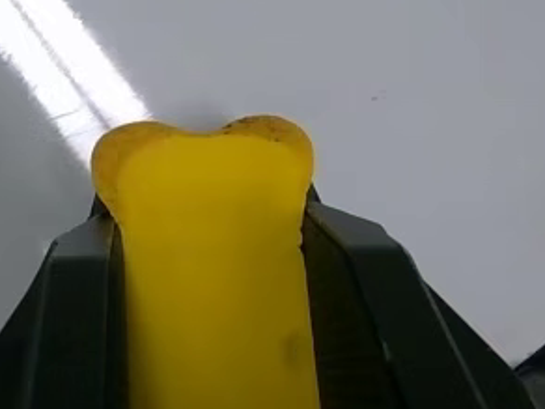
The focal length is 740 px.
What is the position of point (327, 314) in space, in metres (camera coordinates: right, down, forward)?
(0.006, 0.013, 0.088)

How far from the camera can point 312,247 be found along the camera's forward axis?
9.5 centimetres

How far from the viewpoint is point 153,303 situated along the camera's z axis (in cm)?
9.0

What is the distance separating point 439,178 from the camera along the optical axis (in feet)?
0.413

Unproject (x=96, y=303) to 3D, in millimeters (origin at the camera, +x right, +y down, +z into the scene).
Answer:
(-18, 10, 75)

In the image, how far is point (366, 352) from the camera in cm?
7.6

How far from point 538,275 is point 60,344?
0.272 feet

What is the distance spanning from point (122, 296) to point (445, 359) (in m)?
0.036

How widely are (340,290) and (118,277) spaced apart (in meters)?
0.026

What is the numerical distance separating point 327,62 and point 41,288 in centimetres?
6.8

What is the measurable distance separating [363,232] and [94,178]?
3.5 centimetres

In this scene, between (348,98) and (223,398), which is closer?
(223,398)

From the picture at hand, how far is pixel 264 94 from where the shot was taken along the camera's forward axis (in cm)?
12.3

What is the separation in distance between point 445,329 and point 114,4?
0.253 ft

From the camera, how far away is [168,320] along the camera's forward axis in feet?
0.293

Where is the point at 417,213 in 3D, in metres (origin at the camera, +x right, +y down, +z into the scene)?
(0.023, 0.001, 0.124)

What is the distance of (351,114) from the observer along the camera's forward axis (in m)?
0.126

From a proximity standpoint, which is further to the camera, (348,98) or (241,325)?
(348,98)

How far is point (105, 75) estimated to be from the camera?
0.119 m

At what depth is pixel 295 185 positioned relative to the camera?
10.0 cm
